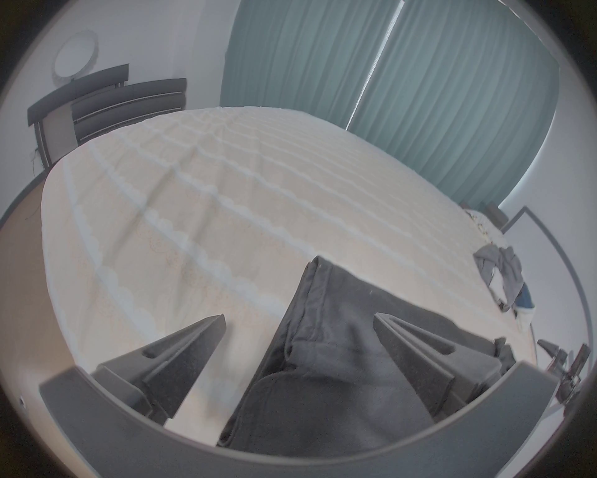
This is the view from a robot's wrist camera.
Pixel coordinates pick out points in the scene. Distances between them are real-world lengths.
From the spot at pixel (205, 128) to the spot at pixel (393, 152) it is 1499 mm.
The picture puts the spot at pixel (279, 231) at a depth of 187 mm.
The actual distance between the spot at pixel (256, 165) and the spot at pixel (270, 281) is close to 216 mm.
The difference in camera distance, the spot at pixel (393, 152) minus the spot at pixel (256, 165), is 949 mm.
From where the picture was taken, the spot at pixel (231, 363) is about 92 mm away.
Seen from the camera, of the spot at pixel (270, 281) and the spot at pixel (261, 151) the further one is the spot at pixel (261, 151).
